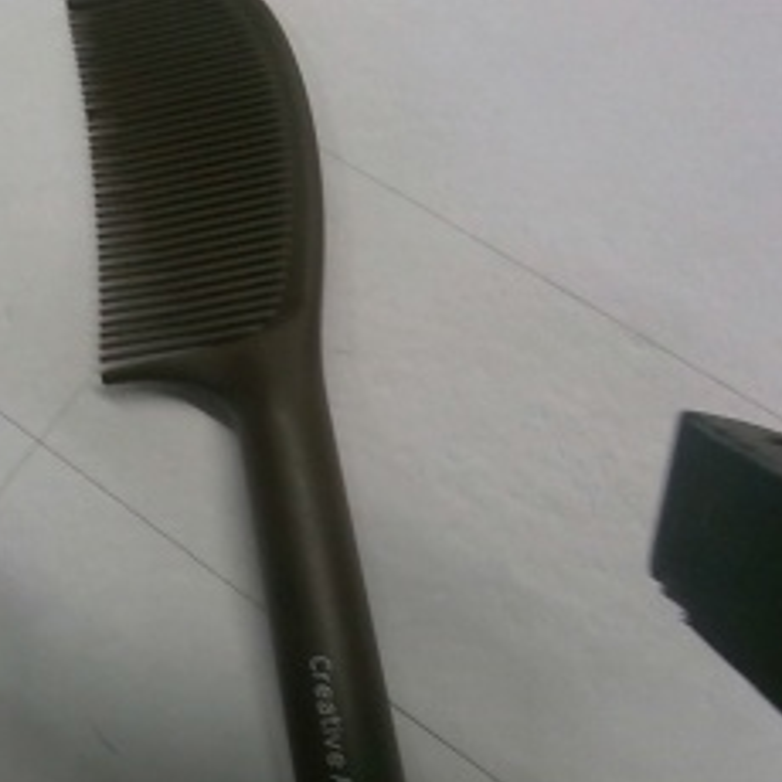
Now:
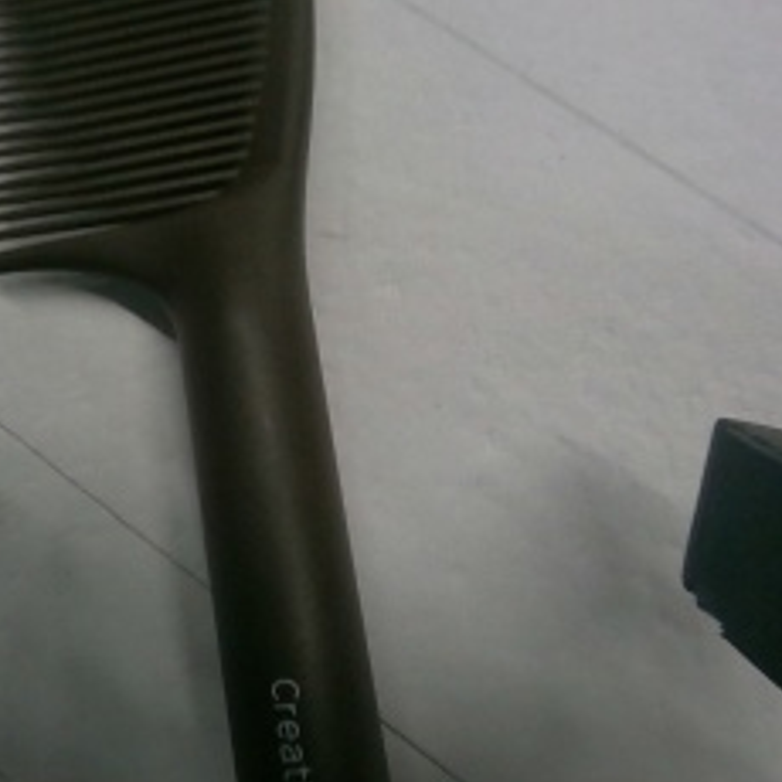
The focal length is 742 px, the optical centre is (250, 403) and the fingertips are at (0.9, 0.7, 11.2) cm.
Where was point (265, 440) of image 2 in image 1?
[300, 495]
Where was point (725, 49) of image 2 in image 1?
[614, 214]
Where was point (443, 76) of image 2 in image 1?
[415, 237]
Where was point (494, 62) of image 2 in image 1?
[451, 226]
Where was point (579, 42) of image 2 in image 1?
[511, 211]
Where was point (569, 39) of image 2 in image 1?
[504, 209]
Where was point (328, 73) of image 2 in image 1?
[334, 237]
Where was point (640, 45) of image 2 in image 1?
[554, 212]
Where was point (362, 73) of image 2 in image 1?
[357, 236]
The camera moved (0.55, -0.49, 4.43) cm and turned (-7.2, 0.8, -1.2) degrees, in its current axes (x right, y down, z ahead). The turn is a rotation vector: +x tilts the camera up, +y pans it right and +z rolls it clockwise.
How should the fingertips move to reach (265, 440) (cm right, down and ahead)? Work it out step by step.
Match in image 1: (300, 495)
Lens distortion: small
With the camera's turn undone = (300, 495) rotated by (7.2, -0.8, 1.2) degrees = (288, 402)
Parallax in y = 402 - 440 = -38 px
Pixels from centre = 402 - 403 = -1 px
Depth = (focal length * move down - pixels from centre * move ahead) / parallax = (742 * (-0.49) - (-1) * 4.43) / (-38) = (-363.58 - (-4.43)) / (-38) = -359.15 / (-38) = 9.5 cm
Right of the camera = (x - centre x) * depth / focal length = (265 - 250) * 9.5 / 742 = 0.2 cm
Down from the camera = (y - centre y) * depth / focal length = (440 - 403) * 9.5 / 742 = 0.5 cm
Offset = (right, down, depth) - fingertips = (0.2, 0.5, 9.5) - (0.9, 0.7, 11.2) = (-0.7, -0.2, -1.7) cm
Between the fingers? yes
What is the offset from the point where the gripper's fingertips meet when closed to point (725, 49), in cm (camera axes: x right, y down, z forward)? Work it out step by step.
Match in image 1: (614, 214)
Lens distortion: small
With the camera's turn undone = (614, 214) rotated by (7.2, -0.8, 1.2) degrees = (621, 121)
Parallax in x = 621 - 725 = -104 px
Pixels from centre = 621 - 250 = 371 px
Depth = (focal length * move right - pixels from centre * move ahead) / parallax = (742 * 0.55 - 371 * 4.43) / (-104) = (408.1 - 1643.53) / (-104) = -1235.43 / (-104) = 11.9 cm
Right of the camera ~ 7.8 cm
Down from the camera ~ -5.7 cm
Offset = (right, down, depth) - fingertips = (7.8, -5.7, 11.9) - (0.9, 0.7, 11.2) = (6.9, -6.4, 0.7) cm
Between the fingers? no
